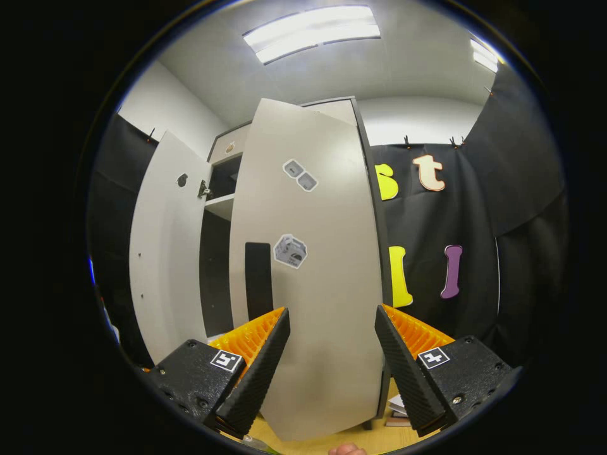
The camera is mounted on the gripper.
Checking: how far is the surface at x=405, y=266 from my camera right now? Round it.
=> 26 in
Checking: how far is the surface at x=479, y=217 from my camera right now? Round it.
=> 24 in
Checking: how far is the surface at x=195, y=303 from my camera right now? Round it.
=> 16 in
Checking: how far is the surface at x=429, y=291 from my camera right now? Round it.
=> 25 in
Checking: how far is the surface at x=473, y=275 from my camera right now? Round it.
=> 23 in
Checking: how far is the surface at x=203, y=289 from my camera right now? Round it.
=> 18 in
